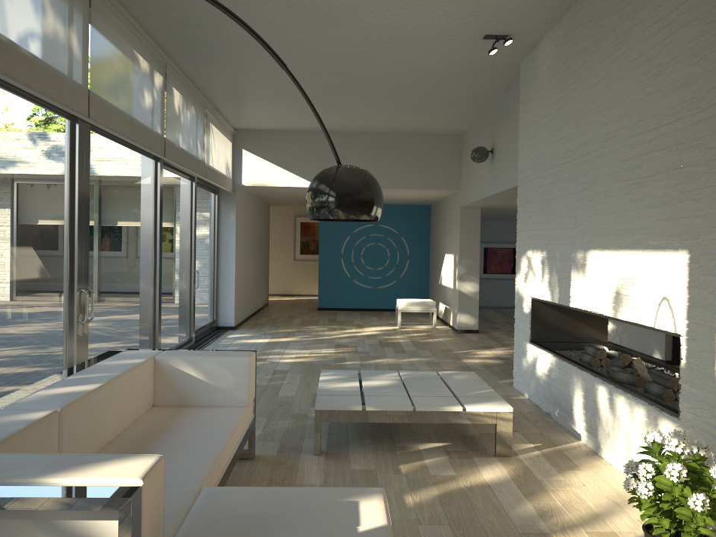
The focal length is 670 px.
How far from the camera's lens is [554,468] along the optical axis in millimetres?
3915

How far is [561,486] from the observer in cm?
363

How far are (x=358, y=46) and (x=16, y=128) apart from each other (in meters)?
3.16

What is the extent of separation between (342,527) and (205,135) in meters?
6.71

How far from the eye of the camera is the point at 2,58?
3.29 m

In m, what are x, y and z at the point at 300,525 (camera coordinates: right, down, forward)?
(-0.18, 0.83, 2.17)

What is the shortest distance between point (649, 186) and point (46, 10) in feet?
11.4

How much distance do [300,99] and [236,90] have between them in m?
0.80

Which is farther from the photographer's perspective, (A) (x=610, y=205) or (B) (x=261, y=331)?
(B) (x=261, y=331)

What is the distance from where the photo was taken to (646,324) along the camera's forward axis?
3.57 meters

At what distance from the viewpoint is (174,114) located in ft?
21.7

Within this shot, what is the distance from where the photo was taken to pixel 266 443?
4323 mm

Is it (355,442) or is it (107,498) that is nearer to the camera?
(107,498)

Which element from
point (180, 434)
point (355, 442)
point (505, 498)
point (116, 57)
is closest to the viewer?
point (180, 434)

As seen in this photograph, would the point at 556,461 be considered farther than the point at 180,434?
Yes

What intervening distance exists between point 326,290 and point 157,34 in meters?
8.45

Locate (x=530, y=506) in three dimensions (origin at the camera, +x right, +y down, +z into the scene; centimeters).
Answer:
(86, 119, 333)

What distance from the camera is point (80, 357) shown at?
4.43m

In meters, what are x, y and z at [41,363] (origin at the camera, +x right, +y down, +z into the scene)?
(-1.86, 0.56, 3.94)

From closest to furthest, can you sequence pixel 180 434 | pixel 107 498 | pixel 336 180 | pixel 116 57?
pixel 107 498, pixel 336 180, pixel 180 434, pixel 116 57

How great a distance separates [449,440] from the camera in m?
4.46

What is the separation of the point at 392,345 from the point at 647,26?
5865 mm

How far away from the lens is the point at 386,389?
4.59m
